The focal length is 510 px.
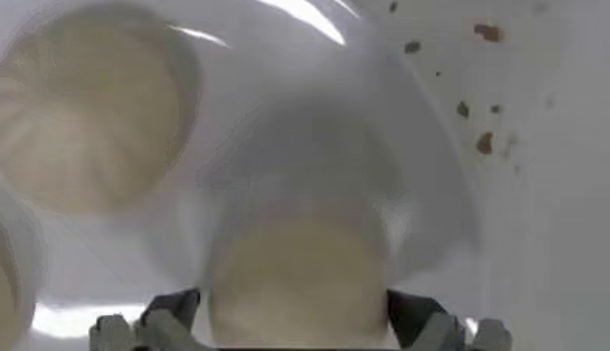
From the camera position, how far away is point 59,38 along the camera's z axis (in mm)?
212

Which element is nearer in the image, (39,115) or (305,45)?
(39,115)

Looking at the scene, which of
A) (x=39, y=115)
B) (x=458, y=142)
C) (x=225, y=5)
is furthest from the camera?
(x=458, y=142)

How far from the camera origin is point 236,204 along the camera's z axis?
0.235 metres

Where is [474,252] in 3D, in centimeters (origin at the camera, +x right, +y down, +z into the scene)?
(8.1, 3.7, 25.2)

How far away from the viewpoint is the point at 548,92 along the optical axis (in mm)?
269

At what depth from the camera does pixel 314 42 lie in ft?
0.778

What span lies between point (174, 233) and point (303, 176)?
65 mm

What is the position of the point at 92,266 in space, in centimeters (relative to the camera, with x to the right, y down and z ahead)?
(-9.7, 4.1, 22.4)

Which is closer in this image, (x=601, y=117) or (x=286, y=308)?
(x=286, y=308)

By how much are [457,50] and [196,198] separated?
0.485 feet

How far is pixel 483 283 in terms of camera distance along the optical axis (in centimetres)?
25.5

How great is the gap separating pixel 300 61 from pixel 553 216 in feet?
0.498

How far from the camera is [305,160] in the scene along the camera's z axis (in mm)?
240

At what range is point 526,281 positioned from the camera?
26.5 cm

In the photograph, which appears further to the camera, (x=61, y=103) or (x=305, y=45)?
(x=305, y=45)

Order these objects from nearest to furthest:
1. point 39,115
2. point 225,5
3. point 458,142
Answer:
1. point 39,115
2. point 225,5
3. point 458,142

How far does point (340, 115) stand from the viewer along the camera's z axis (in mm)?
241

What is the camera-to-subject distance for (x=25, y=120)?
205 millimetres

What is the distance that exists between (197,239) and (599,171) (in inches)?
8.21

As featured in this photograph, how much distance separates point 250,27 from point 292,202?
3.27 inches

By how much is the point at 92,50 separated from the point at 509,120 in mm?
203

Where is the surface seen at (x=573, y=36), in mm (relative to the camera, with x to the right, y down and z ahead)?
(138, -71, 272)
